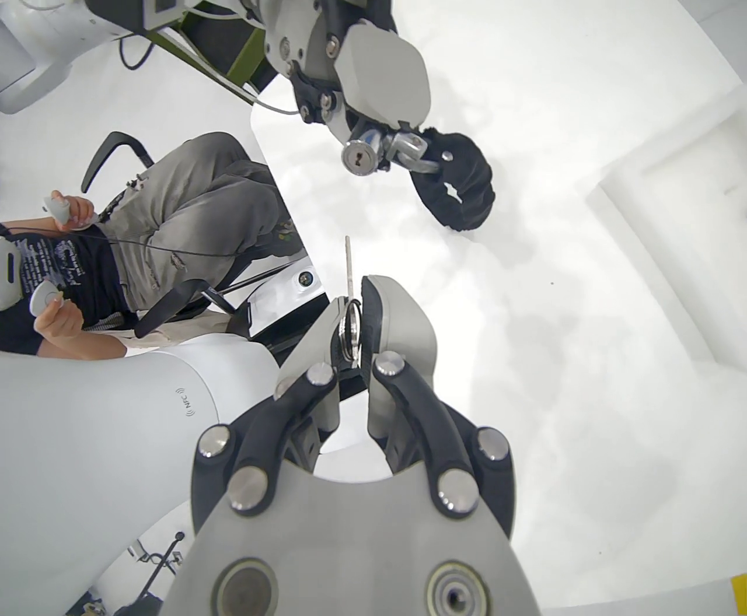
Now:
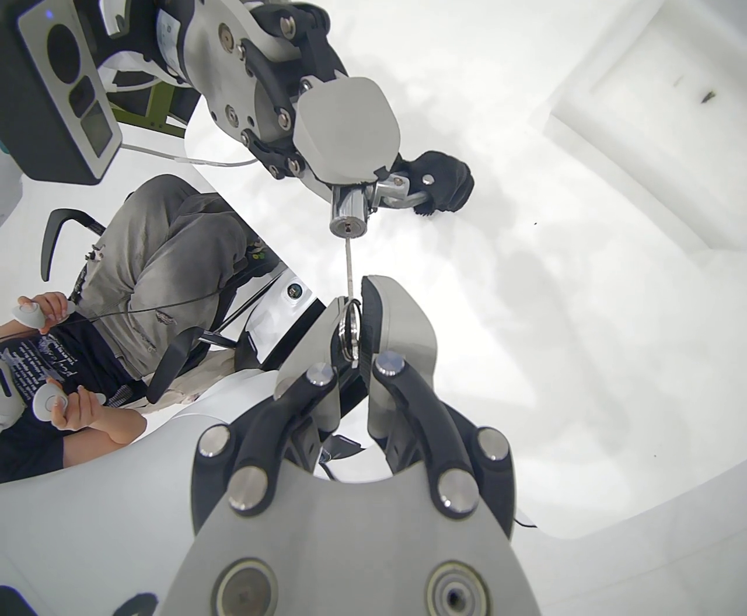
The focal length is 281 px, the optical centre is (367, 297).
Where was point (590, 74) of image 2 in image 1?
[646, 158]
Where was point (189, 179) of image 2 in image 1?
[245, 145]
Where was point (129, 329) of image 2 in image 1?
[142, 262]
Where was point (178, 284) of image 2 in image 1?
[201, 236]
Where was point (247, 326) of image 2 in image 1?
[250, 297]
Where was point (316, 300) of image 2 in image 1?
[323, 293]
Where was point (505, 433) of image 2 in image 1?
hidden
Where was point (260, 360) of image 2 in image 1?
[251, 333]
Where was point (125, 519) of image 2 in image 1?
[70, 425]
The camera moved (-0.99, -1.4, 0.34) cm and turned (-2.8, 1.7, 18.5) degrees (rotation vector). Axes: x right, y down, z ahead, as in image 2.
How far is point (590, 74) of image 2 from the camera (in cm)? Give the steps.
Match in image 1: (646, 158)
Lens distortion: too large to triangulate
Depth by eye ≈ 26.5 cm
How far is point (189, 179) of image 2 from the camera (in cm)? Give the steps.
Match in image 1: (245, 145)
Lens distortion: small
Corrected for the turn = (245, 145) rotated by (2.8, -1.7, -18.5) degrees = (186, 175)
Disparity in y = 175 − 179 = -4 px, too small to triangulate
Depth by eye ≈ 124.9 cm
